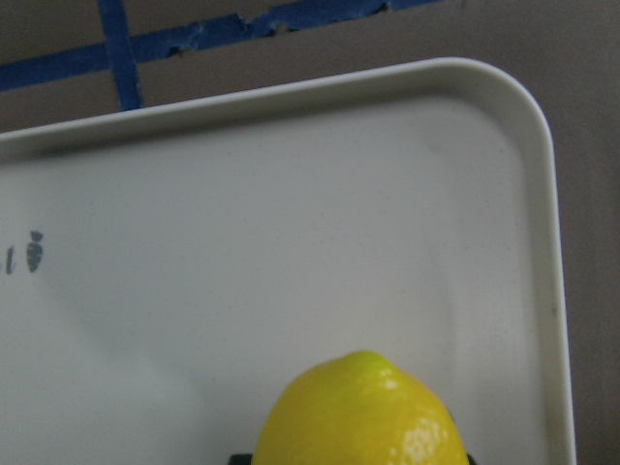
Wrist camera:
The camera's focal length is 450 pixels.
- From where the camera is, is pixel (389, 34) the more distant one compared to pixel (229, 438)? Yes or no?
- No
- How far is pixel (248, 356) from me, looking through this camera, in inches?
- Roughly 7.0 in
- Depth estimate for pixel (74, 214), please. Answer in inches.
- Roughly 7.0 in
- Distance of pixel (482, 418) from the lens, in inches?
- Roughly 6.8 in
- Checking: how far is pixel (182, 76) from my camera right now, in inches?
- Roughly 6.6 in
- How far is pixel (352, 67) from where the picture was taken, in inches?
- Roughly 6.4 in
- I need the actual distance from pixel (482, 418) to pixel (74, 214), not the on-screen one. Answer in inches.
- Roughly 7.0 in
